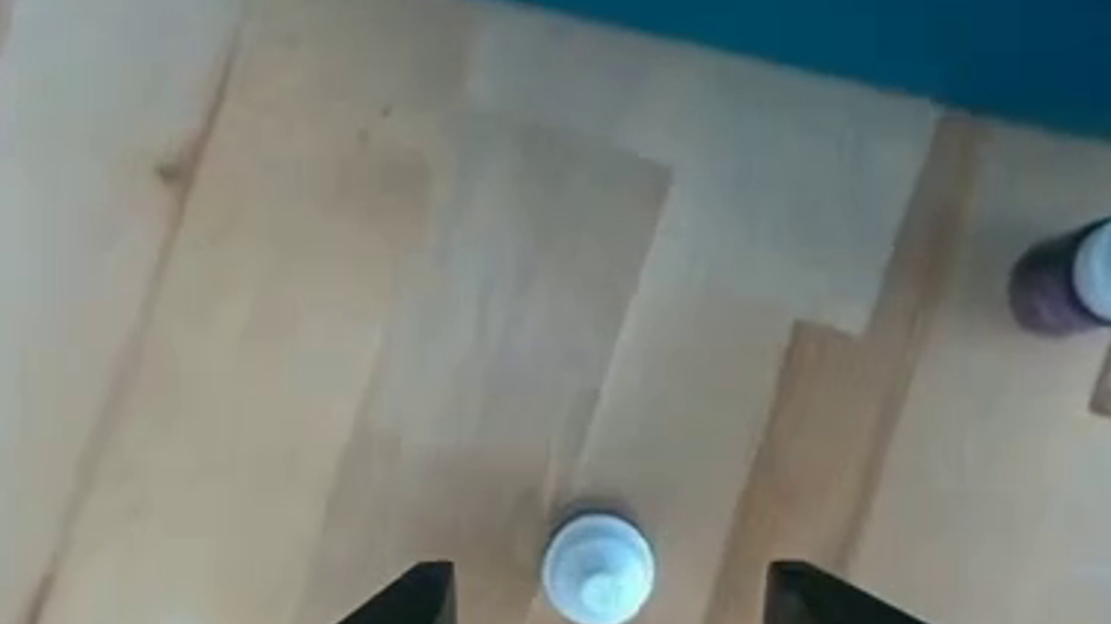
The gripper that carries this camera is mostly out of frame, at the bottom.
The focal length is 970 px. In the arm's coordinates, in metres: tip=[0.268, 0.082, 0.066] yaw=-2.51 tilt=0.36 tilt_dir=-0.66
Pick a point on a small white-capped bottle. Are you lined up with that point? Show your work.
Small white-capped bottle: at (598, 566)
Going straight down, the gripper lands at: (633, 575)
Gap right in the image ~ -0.005 m
Gap up in the image ~ 0.001 m
Image right, in the arm's axes = (cos(yaw), sin(yaw)) = (cos(-2.51), sin(-2.51)) = (-0.807, -0.590)
Image up, in the arm's axes = (-sin(yaw), cos(yaw)) = (0.590, -0.807)
Move = gap right * image right + gap up * image up = -0.005 * (-0.807, -0.590) + 0.001 * (0.590, -0.807) = (0.005, 0.002) m
Target = tip + move = (0.268, 0.082) + (0.005, 0.002) = (0.273, 0.084) m
Distance to move = sqrt(0.005**2 + 0.002**2) = 0.005 m
Lined up (within 0.02 m)? 0.005 < 0.02, so yes
